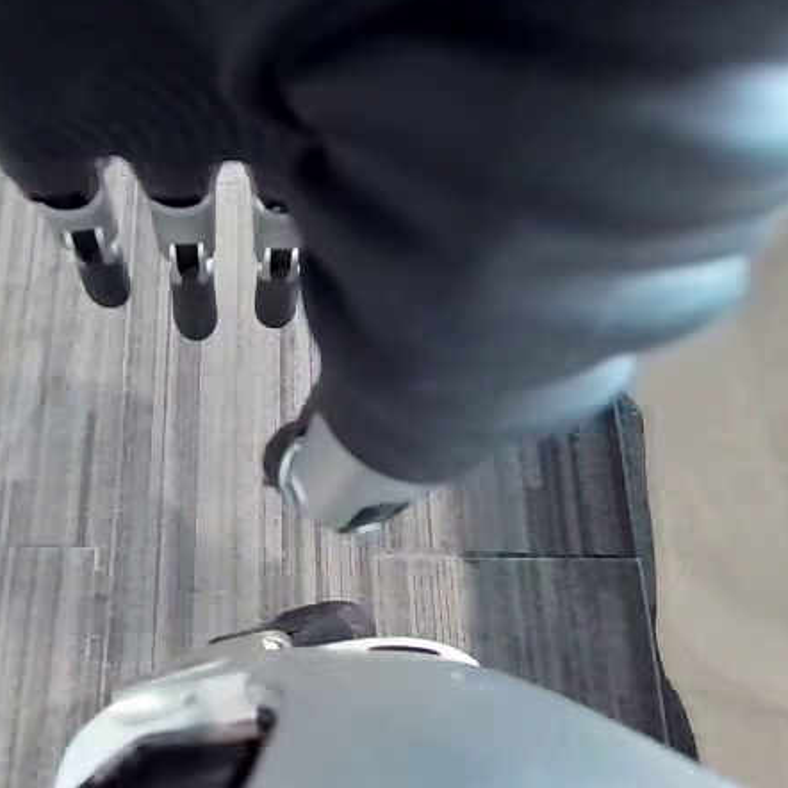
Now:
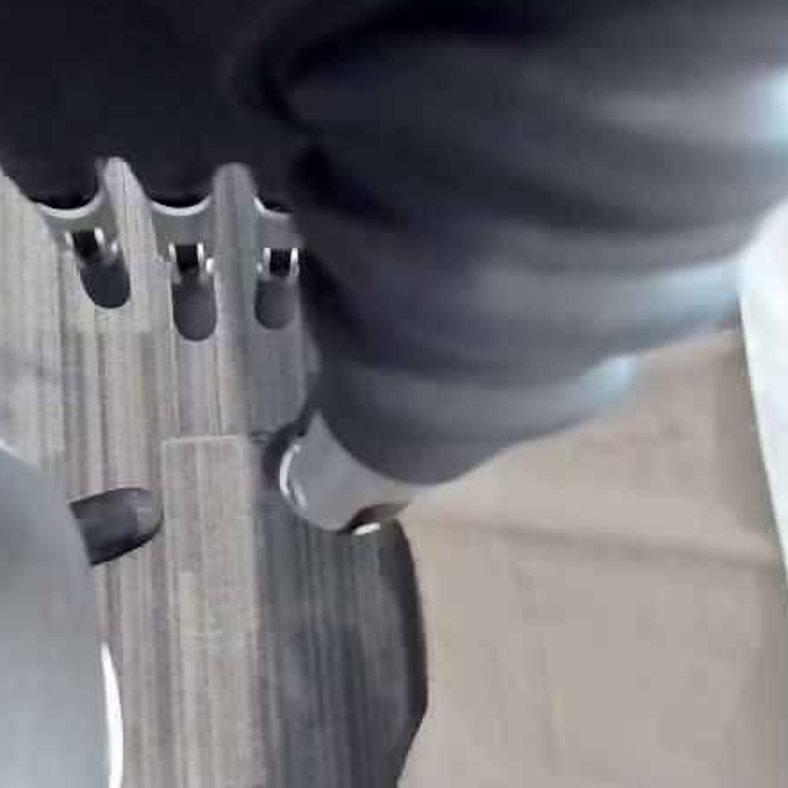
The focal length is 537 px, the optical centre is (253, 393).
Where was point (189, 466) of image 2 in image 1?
[401, 583]
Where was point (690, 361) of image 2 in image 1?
out of view
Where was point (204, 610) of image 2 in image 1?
hidden
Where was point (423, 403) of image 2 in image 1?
on the gripper
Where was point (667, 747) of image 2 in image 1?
out of view
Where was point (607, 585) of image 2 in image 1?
out of view
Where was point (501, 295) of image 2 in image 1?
on the gripper
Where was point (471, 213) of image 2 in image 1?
on the gripper
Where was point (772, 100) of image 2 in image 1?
on the gripper
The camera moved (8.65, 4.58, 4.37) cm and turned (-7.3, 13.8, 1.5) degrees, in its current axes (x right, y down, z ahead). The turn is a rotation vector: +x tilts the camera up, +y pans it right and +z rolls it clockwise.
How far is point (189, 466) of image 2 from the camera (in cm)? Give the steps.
Same point in image 1: (401, 583)
Lens distortion: small
Corrected for the turn = (401, 583) rotated by (7.3, -13.8, -1.5) degrees = (269, 501)
Shift in x = 269 − 189 = 80 px
Pixels from centre = 269 − 253 = 16 px
Depth = (focal length × move right − pixels from centre × move ahead) ÷ shift = (537 × 8.65 − 16 × 4.37) ÷ 80 = (4645.05 − 69.92) ÷ 80 = 4575.13 ÷ 80 = 57.2 cm
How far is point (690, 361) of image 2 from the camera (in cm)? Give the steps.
Same point in image 1: out of view, so can't triangulate
Depth by eye ≈ 25.7 cm
